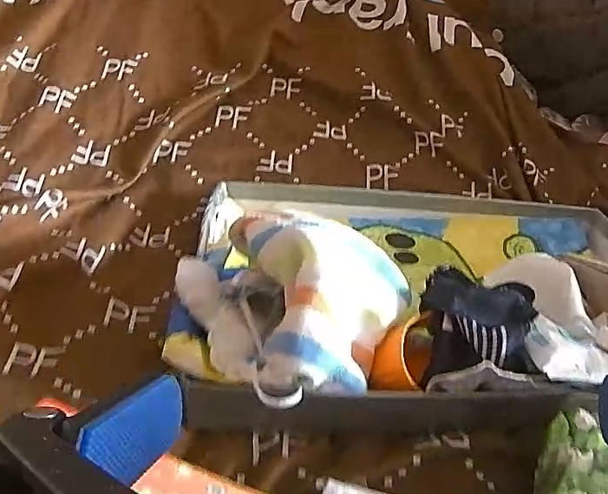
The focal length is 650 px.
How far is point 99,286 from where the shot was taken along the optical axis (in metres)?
0.43

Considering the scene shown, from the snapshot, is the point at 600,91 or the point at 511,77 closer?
the point at 511,77

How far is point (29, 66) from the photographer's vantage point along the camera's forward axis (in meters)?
0.58

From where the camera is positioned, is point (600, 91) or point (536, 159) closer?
point (536, 159)

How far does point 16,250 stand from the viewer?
41.5 cm

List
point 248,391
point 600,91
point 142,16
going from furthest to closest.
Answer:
point 600,91
point 142,16
point 248,391

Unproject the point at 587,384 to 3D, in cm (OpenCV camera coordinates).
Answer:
(15.3, 7.7, 32.6)

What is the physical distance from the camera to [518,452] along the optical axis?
34.1 cm

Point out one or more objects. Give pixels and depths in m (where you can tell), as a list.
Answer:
- striped plush toy (314, 298): 0.318 m
- shallow grey tray (383, 198): 0.565 m
- orange ring (401, 358)

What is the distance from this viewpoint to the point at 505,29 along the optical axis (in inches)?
35.14

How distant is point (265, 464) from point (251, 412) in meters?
0.03

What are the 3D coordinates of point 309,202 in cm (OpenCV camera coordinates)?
(0.4, -3.8, 56.2)

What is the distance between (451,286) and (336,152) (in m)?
0.28

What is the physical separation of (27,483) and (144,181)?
49.0cm

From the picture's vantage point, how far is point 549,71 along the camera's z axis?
0.84m

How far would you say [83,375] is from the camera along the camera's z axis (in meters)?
0.36

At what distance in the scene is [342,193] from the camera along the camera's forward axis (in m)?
0.56
